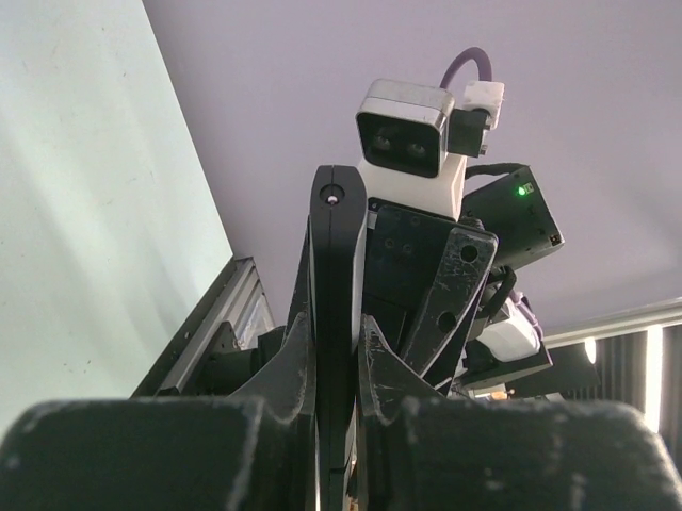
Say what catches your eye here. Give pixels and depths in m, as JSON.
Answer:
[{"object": "remote", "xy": [335, 287], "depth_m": 0.096}]

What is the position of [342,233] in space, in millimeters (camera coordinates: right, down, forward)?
(0, -6, 94)

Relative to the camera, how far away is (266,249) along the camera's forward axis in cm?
79.3

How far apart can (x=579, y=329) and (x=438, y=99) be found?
79.3 cm

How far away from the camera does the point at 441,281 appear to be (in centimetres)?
19.7

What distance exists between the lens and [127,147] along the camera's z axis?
0.463 meters

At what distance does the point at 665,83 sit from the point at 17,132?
0.849 meters

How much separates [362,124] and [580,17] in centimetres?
61.9

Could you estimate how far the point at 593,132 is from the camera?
0.688 meters

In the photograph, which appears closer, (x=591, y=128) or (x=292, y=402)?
(x=292, y=402)

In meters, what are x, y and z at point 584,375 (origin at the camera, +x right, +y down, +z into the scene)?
(0.565, 0.274, 0.971)

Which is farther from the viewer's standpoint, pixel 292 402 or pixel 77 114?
pixel 77 114

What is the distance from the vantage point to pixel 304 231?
77.8cm

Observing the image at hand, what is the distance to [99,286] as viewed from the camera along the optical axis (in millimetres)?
372

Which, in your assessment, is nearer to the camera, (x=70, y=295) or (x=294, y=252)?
(x=70, y=295)

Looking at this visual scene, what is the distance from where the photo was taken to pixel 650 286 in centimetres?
79.9

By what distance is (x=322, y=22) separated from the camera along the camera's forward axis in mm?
641
